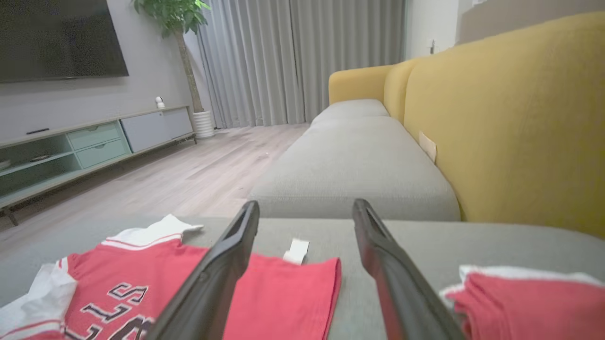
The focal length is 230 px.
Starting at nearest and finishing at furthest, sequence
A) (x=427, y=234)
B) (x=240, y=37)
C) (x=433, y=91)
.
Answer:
(x=427, y=234), (x=433, y=91), (x=240, y=37)

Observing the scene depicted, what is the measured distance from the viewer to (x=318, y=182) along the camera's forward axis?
2.072 feet

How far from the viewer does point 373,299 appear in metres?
0.246

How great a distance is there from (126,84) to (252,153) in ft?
5.310

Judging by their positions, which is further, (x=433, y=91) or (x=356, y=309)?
(x=433, y=91)

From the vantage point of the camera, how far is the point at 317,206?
23.36 inches

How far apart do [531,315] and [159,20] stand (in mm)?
3883

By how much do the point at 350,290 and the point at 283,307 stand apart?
77mm

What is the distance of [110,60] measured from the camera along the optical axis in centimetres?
221.0

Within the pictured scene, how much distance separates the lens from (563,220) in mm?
406

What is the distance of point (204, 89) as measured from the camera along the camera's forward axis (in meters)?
3.789

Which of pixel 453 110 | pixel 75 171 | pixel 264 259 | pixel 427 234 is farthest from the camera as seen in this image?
pixel 75 171

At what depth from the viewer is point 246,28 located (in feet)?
11.101

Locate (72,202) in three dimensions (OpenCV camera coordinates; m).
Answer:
(-1.704, 0.100, 1.648)

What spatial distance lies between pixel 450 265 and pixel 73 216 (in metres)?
2.028

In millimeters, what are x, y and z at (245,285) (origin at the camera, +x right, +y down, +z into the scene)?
(-69, 115, 274)

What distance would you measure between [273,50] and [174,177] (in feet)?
8.364

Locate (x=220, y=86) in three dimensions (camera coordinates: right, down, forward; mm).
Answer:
(-1373, -1702, 3831)

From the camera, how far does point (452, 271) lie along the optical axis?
27.4cm

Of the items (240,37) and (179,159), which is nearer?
(179,159)

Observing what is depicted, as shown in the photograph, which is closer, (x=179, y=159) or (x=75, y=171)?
(x=75, y=171)

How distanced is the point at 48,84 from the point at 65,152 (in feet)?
2.149

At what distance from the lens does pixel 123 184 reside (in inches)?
74.67
